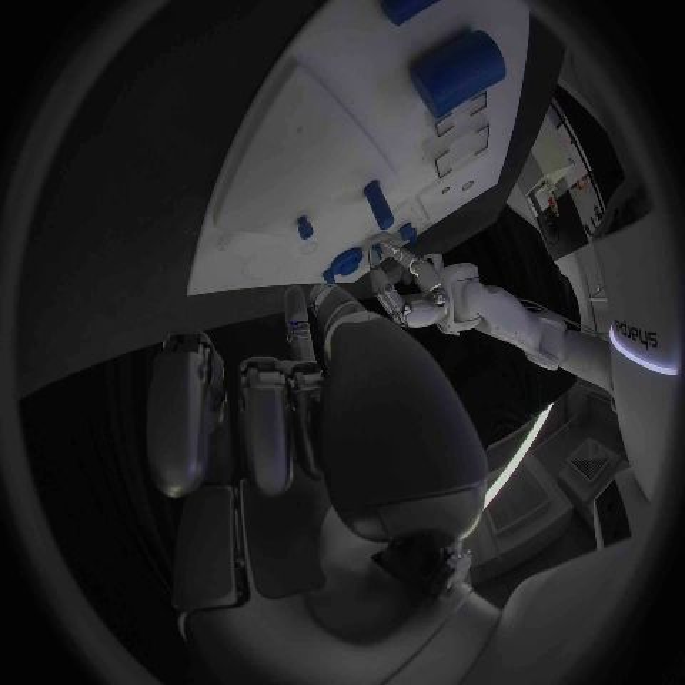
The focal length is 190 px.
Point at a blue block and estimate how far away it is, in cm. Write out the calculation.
Pixel: (378, 206)
Edge pixels: (369, 184), (388, 227)
Apparent span = sqrt((388 - 369)^2 + (227 - 184)^2) = 47 px
True span: about 3.9 cm
Distance from the camera = focal length * true span / apparent span = 190 * 3.9 / 47 = 15.8 cm
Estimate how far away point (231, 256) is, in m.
0.18
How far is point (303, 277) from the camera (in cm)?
31.8
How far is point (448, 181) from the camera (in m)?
0.20
